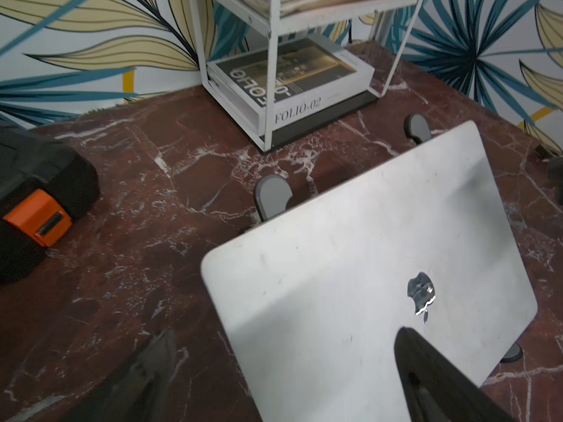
Relative to my fingers, the white shelf rack at (272,25) is on my left.
Seen from the hand camera, aiming at the white shelf rack at (272,25) calls for a shift up.
The forward distance from the fingertips along the approach axis to the white shelf rack at (272,25) is 241 mm.
